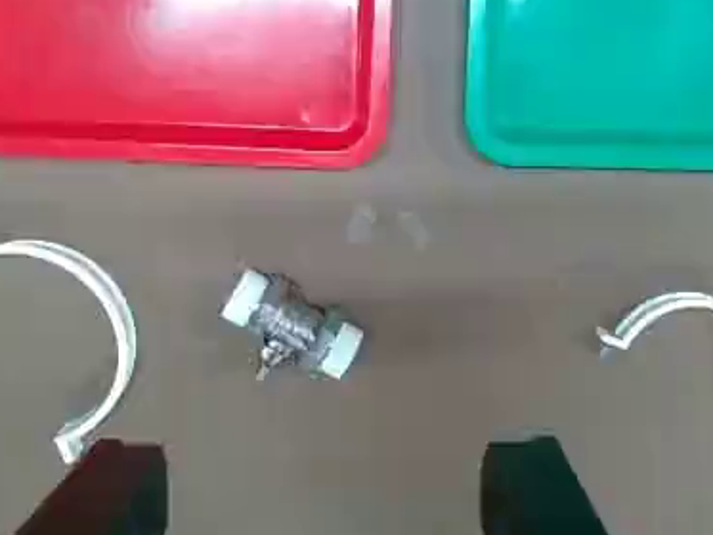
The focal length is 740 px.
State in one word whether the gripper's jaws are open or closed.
Open
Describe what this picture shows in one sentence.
A gripper's two dark fingers are above a grey-brown surface with a small metallic fitting with white ends, two curved white pieces, and a red and a green tray.
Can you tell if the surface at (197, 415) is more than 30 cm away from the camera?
yes
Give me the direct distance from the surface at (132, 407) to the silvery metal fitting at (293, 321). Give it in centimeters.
17
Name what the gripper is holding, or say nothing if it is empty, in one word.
Nothing
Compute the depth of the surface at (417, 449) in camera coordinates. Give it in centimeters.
61
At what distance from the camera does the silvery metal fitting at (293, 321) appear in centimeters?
54
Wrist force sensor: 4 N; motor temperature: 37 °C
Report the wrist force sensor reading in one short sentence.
The wrist force sensor reads 4 N.
